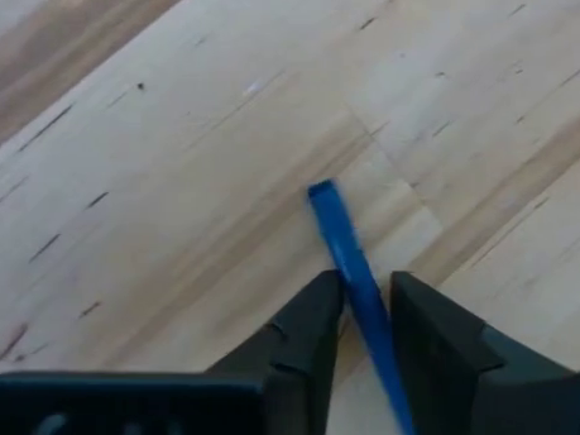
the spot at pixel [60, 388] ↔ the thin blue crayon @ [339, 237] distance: 3 in
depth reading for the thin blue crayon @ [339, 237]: 4 in
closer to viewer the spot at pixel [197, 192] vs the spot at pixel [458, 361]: the spot at pixel [458, 361]
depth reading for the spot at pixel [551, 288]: 4 in
